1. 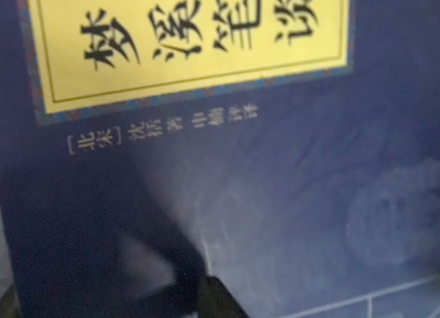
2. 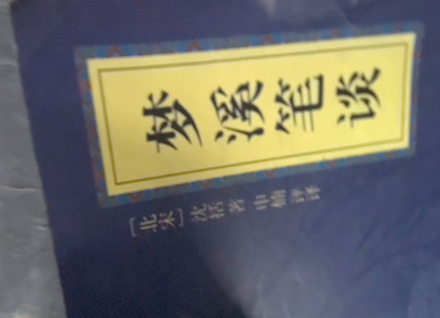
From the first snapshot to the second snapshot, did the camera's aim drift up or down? up
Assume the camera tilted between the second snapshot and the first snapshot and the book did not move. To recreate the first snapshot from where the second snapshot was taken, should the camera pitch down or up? down
